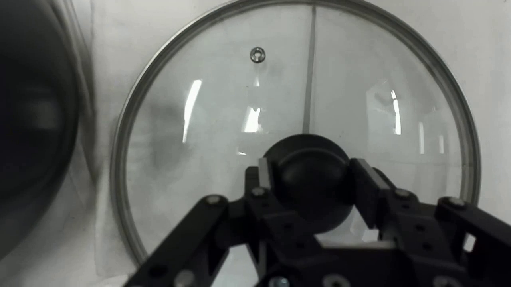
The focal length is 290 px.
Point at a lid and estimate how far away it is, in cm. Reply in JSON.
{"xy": [279, 69], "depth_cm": 19.5}
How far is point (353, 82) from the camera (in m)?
0.20
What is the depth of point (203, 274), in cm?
9.7
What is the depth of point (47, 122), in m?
0.17
